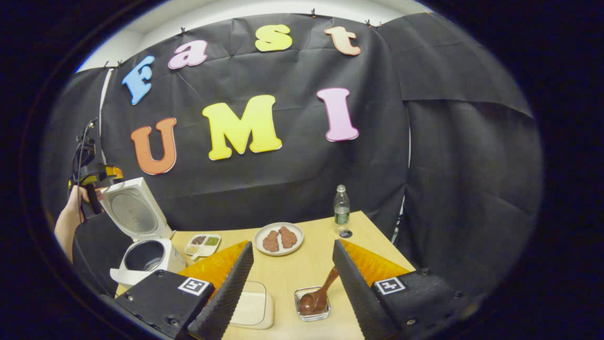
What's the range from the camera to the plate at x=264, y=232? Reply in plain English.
Along the camera's viewing axis, the plate at x=264, y=232 is 65.3cm out.

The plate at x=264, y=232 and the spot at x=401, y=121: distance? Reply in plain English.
The direct distance between the plate at x=264, y=232 and the spot at x=401, y=121 works out to 100.2cm.

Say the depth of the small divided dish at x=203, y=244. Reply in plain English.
From the viewpoint of this photo, the small divided dish at x=203, y=244 is 56.1cm away.

